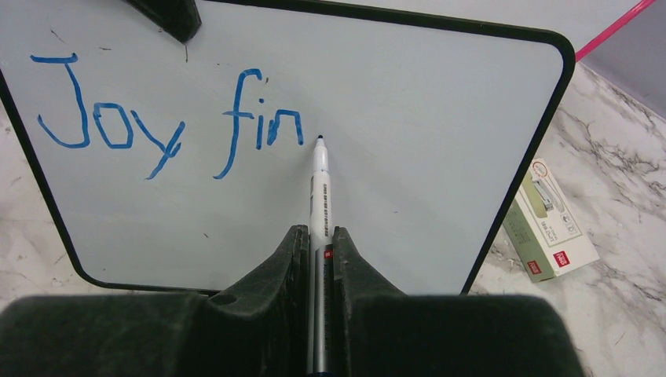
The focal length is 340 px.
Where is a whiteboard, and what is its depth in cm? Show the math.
Pixel: (174, 180)
Edge pixels: (21, 142), (534, 150)
Apparent size = √((534 − 21)² + (150 − 142)²) = 513 px
Physical size ≈ 29.9 cm
Distance = focal length × physical size / apparent size = 340 × 29.9 / 513 = 19.8 cm
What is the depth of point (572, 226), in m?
0.320
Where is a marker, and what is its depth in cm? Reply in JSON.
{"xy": [322, 247], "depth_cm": 13.9}
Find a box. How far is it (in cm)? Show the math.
Pixel: (554, 247)
Edge pixels: (511, 239), (569, 207)
Apparent size = √((569 − 511)² + (239 − 207)²) = 66 px
Physical size ≈ 6.2 cm
Distance = focal length × physical size / apparent size = 340 × 6.2 / 66 = 31.9 cm
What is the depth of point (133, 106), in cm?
18.2
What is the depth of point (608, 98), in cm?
43.8
